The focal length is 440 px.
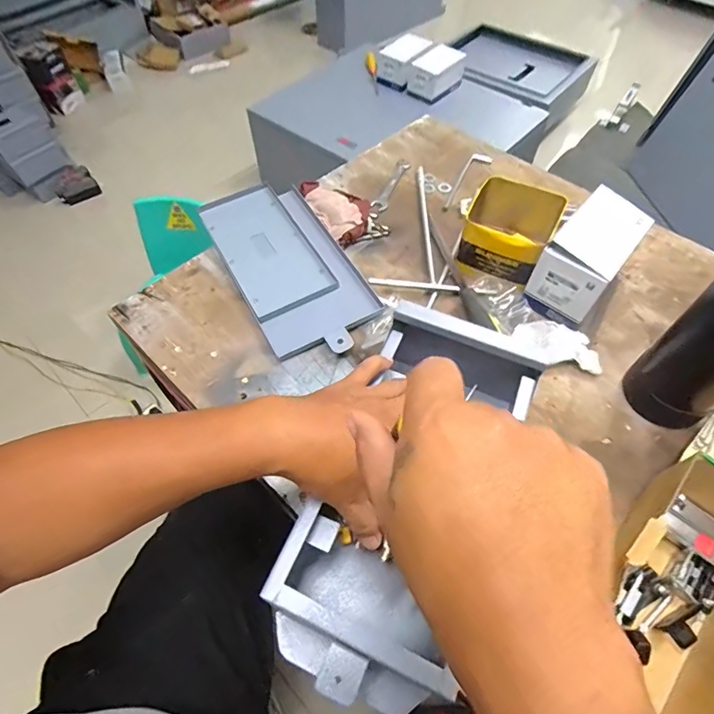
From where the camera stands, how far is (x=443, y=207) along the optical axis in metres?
0.726

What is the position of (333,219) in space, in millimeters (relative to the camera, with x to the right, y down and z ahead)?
(-37, -214, 692)

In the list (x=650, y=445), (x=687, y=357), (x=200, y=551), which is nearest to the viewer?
(x=687, y=357)

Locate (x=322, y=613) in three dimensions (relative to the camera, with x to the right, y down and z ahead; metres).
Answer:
(-0.025, 0.188, 0.326)

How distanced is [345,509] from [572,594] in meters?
0.221

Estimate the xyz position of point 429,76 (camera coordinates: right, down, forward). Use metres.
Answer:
(0.229, -0.885, 1.404)

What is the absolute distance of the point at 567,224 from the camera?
540 mm

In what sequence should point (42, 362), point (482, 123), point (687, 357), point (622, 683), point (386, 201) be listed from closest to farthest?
point (622, 683) → point (687, 357) → point (386, 201) → point (42, 362) → point (482, 123)

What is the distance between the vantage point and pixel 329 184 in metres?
0.756

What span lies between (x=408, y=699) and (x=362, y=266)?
1.689 ft

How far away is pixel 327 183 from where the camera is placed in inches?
29.70

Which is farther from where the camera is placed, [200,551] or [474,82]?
[474,82]

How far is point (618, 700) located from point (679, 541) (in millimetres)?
386

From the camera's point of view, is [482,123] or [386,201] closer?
[386,201]

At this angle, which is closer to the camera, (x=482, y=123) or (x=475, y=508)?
(x=475, y=508)

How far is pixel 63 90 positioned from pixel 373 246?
2449mm

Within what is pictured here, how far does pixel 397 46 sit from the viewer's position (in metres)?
1.598

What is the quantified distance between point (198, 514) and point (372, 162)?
2.099 ft

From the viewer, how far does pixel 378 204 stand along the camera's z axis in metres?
0.726

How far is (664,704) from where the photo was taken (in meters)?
0.372

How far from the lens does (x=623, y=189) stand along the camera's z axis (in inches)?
75.71

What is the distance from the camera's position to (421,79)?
1407 mm

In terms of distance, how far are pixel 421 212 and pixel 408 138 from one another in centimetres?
20.2
